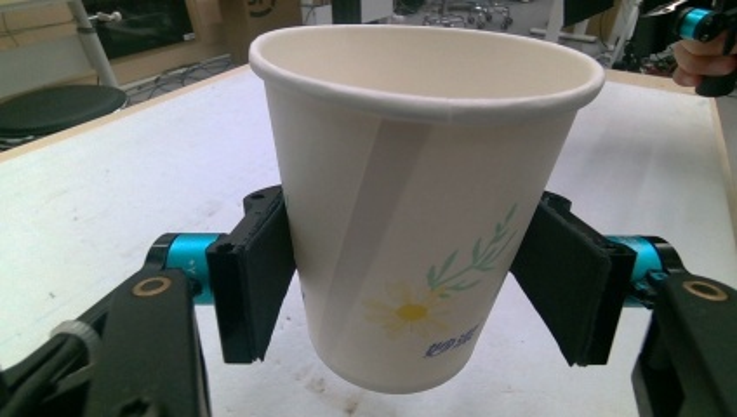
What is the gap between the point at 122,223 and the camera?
0.249 m

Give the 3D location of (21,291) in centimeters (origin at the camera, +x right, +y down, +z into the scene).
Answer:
(-19.0, 4.5, 20.5)

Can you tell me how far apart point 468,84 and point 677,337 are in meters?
0.073

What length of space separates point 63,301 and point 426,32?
0.225 metres

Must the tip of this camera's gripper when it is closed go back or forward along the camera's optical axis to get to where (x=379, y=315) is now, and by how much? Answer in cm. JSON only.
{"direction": "back", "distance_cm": 3.4}

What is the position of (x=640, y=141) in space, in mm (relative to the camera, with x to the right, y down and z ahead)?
(240, -59, 330)

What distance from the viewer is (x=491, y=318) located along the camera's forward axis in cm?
18.7

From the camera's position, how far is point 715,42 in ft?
0.850

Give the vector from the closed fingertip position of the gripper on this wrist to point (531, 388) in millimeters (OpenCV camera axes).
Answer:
(59, 69, 46)

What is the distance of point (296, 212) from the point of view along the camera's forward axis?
0.081 m

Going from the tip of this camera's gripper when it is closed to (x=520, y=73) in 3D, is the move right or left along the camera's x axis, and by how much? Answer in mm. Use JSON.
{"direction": "right", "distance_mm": 27}

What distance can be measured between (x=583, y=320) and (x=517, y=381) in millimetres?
105

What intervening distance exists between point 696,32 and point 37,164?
0.469 m

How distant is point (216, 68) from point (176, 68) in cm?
27.5

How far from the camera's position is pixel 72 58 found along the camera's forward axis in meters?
1.566

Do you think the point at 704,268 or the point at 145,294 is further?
the point at 704,268

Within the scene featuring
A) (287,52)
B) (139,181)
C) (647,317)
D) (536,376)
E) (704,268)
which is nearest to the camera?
(287,52)

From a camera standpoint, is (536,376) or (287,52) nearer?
(287,52)

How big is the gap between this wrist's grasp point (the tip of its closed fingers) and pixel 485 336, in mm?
97

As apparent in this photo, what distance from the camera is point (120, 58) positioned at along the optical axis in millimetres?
2270

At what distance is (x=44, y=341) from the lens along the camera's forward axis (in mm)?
180

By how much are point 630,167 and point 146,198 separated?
36.8 centimetres

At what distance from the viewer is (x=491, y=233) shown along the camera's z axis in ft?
0.230

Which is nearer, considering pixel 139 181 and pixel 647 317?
pixel 647 317

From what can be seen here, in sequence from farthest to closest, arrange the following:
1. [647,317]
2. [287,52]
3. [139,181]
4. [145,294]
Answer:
[139,181] > [647,317] > [287,52] > [145,294]

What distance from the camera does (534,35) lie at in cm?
306.2

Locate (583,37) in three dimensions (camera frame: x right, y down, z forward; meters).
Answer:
(1.655, -1.319, 2.889)
